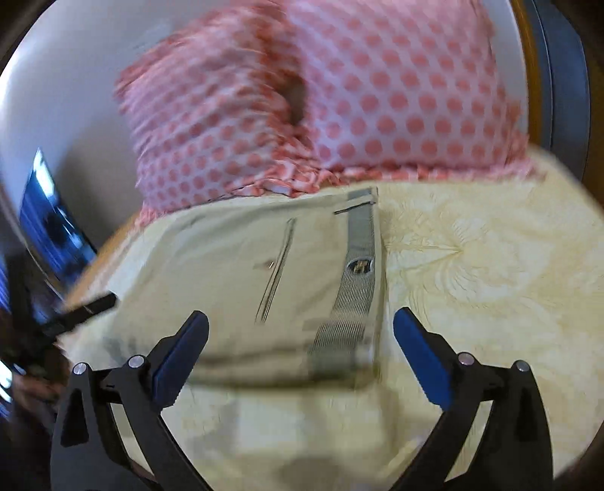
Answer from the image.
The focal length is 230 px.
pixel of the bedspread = [491, 257]
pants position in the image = [234, 280]
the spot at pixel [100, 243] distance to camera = 83.2 cm
